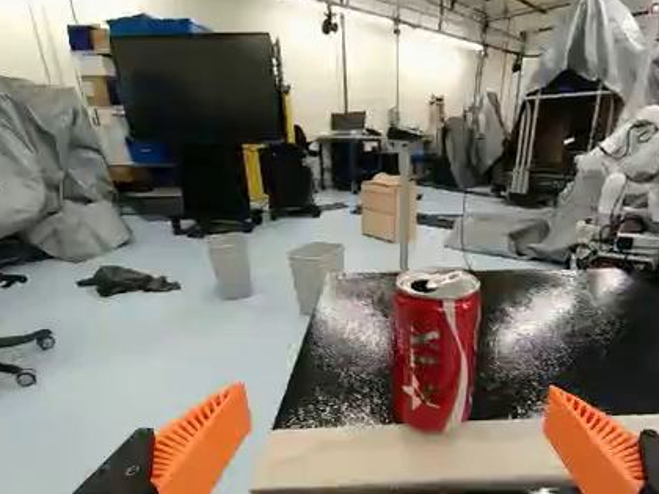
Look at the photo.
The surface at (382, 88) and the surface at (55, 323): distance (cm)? 670.0 centimeters
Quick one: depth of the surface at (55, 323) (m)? 2.488 meters
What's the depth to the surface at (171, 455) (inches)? 5.2 inches
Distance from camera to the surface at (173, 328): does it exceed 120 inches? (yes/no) no
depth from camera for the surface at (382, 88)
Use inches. 299.3 inches
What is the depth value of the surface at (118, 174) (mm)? 5814 millimeters
